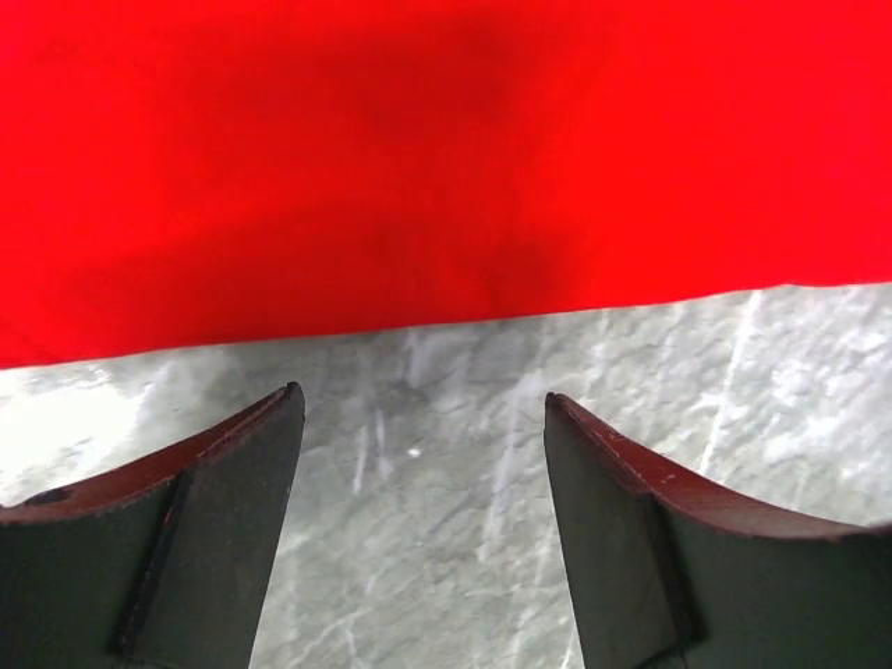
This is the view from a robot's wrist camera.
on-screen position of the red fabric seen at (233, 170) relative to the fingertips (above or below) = above
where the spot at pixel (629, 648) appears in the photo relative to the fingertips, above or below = below
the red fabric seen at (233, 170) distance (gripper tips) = 8cm
